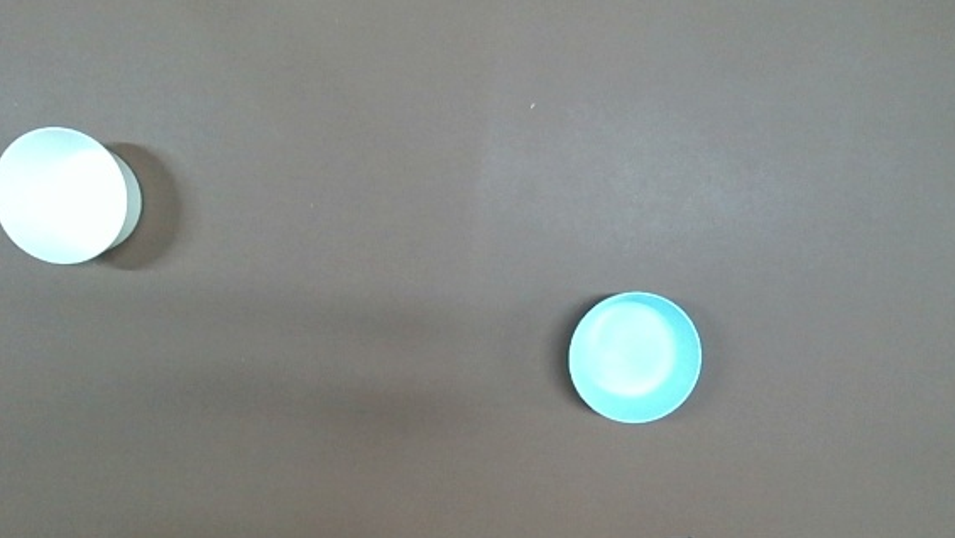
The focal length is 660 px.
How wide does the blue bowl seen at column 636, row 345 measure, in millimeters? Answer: about 121 millimeters
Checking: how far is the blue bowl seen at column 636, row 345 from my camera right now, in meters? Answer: about 0.624 meters
